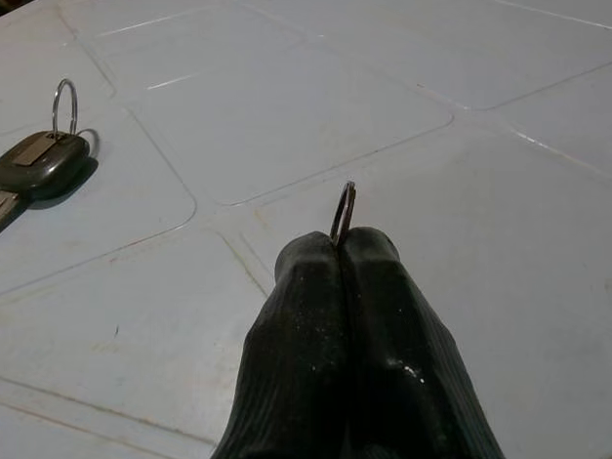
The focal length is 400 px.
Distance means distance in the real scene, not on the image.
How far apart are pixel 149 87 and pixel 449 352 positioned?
8.39 inches

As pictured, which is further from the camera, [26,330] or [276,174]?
[276,174]

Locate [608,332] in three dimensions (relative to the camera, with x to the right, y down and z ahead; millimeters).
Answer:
(75, 25, 97)

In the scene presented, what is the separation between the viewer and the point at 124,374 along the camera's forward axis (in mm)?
103

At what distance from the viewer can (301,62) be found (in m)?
0.219

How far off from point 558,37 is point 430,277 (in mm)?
178

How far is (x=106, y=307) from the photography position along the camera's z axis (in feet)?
0.389

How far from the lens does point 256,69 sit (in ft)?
0.720

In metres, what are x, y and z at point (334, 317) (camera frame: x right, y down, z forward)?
(0.005, 0.014, 0.065)

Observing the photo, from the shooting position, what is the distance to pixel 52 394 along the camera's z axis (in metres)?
0.102

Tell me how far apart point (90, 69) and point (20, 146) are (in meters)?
0.112

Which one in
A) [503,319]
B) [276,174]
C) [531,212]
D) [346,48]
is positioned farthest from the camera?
[346,48]

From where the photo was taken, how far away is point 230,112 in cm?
18.8

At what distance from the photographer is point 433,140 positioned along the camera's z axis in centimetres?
15.6

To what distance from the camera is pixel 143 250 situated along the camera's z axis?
0.132 metres

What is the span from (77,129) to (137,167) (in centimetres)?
5.3

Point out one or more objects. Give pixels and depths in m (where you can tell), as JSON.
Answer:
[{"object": "black key", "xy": [40, 163], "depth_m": 0.152}, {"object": "thin metal ring", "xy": [344, 207]}]

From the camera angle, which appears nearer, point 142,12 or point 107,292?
point 107,292
